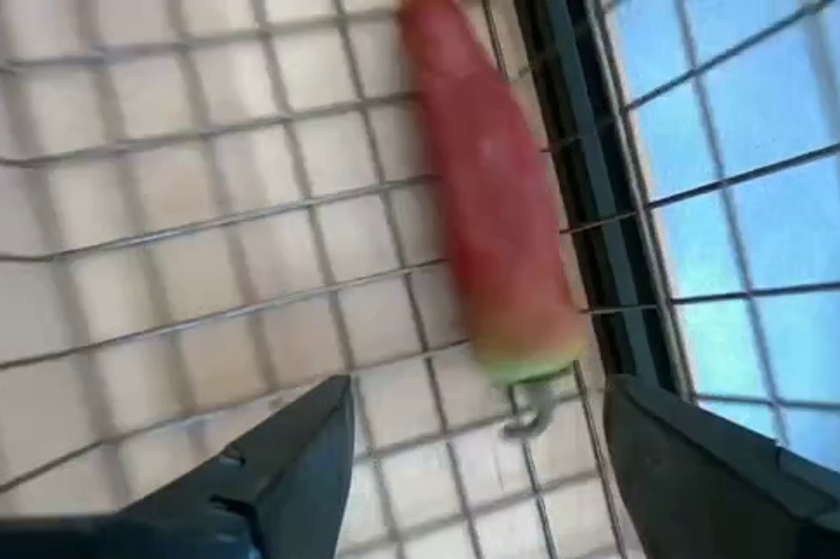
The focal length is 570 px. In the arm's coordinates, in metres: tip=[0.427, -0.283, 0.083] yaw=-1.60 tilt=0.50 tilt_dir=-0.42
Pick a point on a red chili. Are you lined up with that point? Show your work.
Red chili: at (484, 206)
Spot straight below the gripper: (403, 391)
Offset right in the image ≈ 0.016 m
Offset up in the image ≈ 0.054 m
Image right, in the arm's axes = (cos(yaw), sin(yaw)) = (cos(-1.60), sin(-1.60)) = (-0.029, -1.000)
Image up, in the arm's axes = (-sin(yaw), cos(yaw)) = (1.000, -0.029)
Move = offset right * image right + offset up * image up = 0.016 * (-0.029, -1.000) + 0.054 * (1.000, -0.029) = (0.054, -0.018) m
Target = tip + move = (0.427, -0.283) + (0.054, -0.018) = (0.481, -0.301) m
Distance to move = sqrt(0.054^2 + (-0.018)^2) = 0.057 m
Lined up (within 0.02 m)? 0.057 >= 0.02, so no
